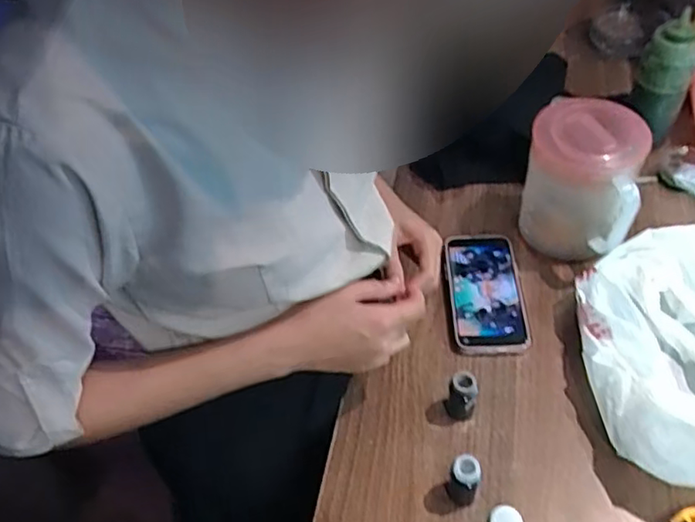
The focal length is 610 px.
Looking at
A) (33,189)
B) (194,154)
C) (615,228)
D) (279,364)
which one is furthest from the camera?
(615,228)

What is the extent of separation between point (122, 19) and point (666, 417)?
503 mm

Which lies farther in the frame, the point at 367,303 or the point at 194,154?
the point at 367,303

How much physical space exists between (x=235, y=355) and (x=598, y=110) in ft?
1.51

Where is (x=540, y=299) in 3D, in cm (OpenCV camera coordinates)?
(22.0, 4.4, 70.1)

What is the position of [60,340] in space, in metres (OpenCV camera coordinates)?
(-0.191, 0.053, 0.410)

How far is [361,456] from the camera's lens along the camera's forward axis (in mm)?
597

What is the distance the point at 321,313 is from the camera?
51.8cm

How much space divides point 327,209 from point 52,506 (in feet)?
4.45

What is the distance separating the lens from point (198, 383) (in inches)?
19.95

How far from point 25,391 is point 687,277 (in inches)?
24.16

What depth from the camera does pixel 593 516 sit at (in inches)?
21.68

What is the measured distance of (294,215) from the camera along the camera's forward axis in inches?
17.91

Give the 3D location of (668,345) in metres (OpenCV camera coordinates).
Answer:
(0.335, 0.088, 0.641)

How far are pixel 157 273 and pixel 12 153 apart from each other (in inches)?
5.13

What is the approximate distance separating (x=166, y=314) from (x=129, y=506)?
1.19 metres

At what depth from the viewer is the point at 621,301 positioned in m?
0.61

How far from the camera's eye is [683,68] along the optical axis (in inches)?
30.52

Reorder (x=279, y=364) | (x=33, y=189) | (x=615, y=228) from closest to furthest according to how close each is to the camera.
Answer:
(x=33, y=189) < (x=279, y=364) < (x=615, y=228)

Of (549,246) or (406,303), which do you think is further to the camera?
(549,246)

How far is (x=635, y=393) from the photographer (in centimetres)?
56.2

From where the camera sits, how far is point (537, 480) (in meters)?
0.58
